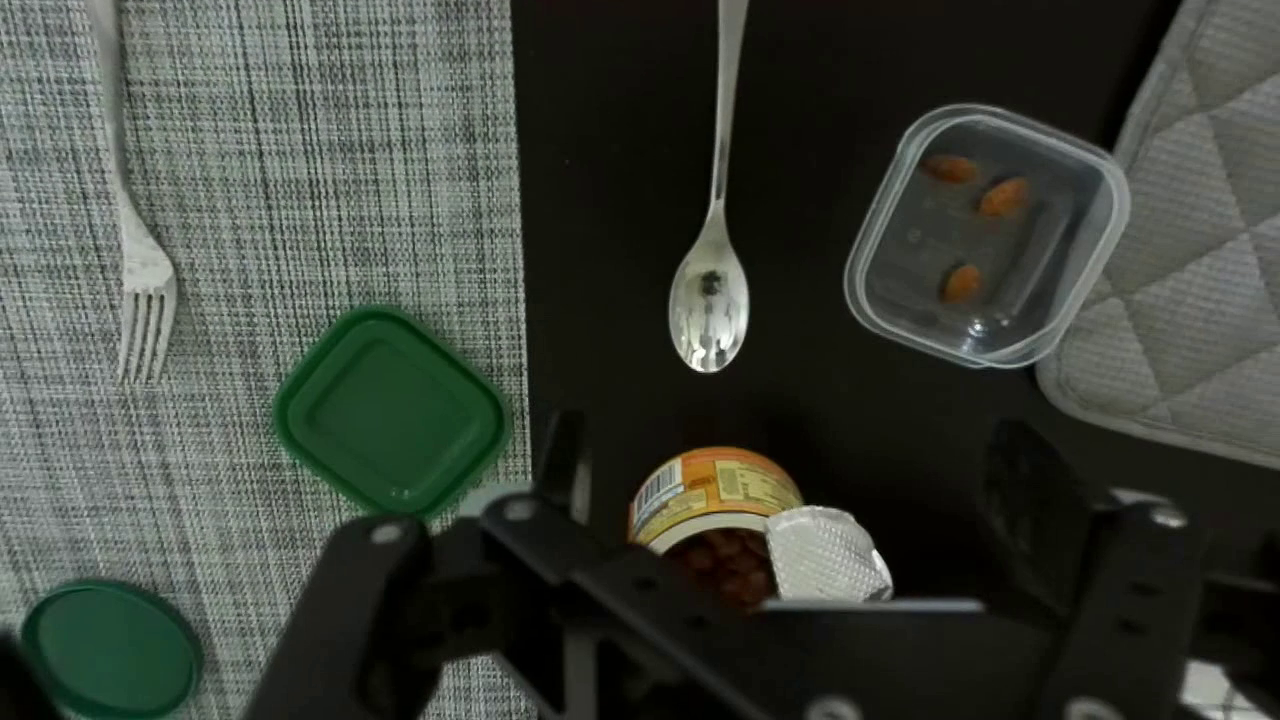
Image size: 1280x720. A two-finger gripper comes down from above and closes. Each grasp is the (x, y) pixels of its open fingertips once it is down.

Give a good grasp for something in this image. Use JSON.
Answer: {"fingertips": [[633, 299], [777, 334]]}

